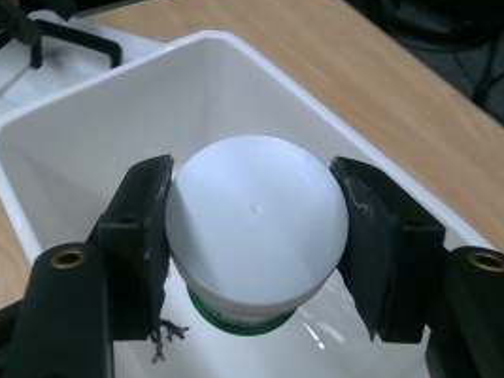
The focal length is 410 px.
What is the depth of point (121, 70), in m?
0.280
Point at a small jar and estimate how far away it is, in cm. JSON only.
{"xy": [255, 223], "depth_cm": 8.8}
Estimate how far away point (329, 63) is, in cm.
46.8
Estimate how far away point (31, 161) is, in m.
0.266
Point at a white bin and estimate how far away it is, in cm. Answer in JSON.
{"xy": [46, 148], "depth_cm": 27.1}
